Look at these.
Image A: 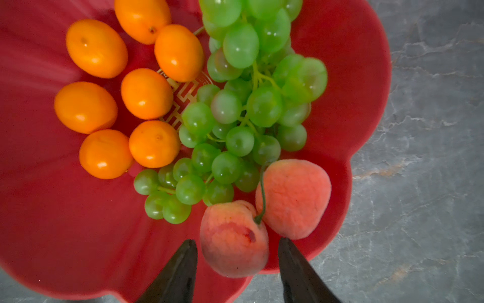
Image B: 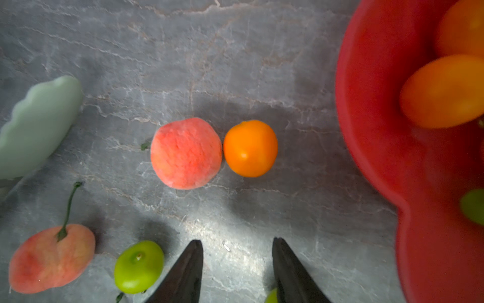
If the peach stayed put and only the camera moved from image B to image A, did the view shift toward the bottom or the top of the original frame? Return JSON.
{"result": "the top"}
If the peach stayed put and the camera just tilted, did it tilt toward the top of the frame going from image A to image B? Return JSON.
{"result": "no"}
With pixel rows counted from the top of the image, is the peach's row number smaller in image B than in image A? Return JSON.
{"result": "yes"}
